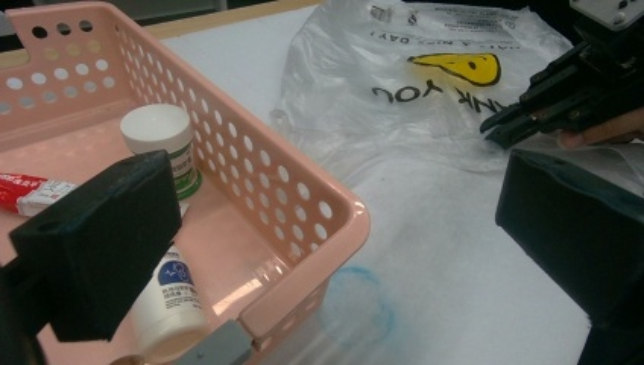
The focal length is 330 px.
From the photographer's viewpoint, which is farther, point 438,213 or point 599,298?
point 438,213

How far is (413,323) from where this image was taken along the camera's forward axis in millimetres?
187

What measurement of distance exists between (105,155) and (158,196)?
22.2 centimetres

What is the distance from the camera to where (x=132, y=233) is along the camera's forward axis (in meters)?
0.067

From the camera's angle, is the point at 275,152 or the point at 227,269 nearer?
the point at 275,152

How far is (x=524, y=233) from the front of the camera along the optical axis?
0.078m

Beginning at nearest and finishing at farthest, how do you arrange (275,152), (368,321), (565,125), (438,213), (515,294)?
(275,152), (368,321), (515,294), (438,213), (565,125)

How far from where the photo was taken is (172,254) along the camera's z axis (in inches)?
6.75

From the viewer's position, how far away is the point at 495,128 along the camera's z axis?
1.026 feet

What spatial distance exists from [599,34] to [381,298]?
240 millimetres

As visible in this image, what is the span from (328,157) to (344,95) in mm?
101

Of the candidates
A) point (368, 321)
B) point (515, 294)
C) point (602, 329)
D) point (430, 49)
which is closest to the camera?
point (602, 329)

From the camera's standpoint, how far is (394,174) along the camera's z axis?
0.273 meters

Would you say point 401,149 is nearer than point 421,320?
No

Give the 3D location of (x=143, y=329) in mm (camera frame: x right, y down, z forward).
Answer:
(-78, 65, 144)

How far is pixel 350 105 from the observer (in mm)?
338

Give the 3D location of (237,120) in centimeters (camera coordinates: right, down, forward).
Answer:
(-4.5, -3.3, 17.7)

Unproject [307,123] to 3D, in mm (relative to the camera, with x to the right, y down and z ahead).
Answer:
(-12, -55, 312)

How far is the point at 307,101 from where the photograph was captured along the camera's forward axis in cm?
33.9

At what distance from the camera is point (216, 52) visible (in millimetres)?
396

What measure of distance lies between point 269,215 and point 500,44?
469mm

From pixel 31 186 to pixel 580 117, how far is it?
401mm

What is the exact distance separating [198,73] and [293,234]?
0.112 metres
